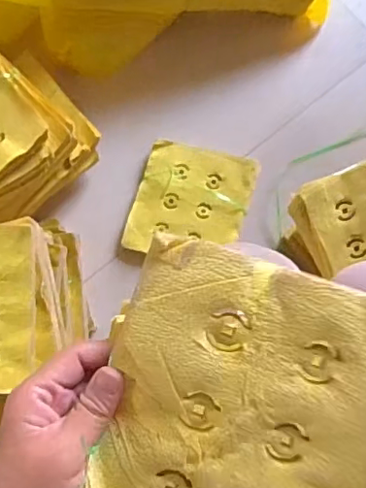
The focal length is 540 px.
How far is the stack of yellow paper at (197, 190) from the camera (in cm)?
85.1
